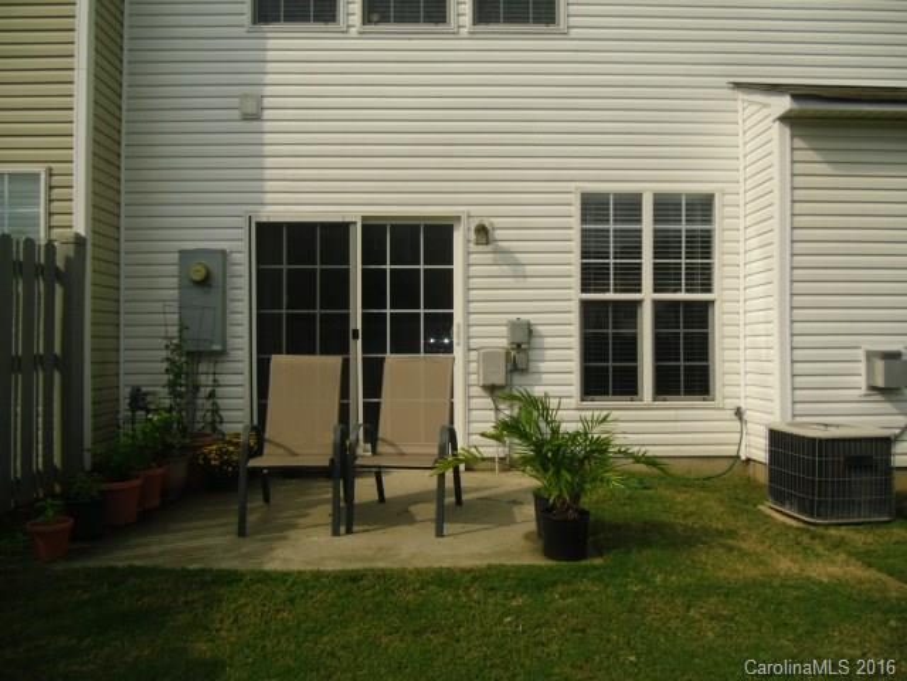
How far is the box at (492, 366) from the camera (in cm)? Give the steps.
Edges: (492, 347), (492, 389)
Real span ≈ 34.5 cm
Span in the image = 389 - 347 = 42 px
Focal length ≈ 710 px
Depth = focal length · real span / span in the image = 710 · 34.5 / 42 = 583.2 cm
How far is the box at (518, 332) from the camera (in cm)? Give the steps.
Edges: (519, 317), (519, 346)
Real span ≈ 23.9 cm
Span in the image = 346 - 317 = 29 px
Depth = focal length · real span / span in the image = 710 · 23.9 / 29 = 585.1 cm
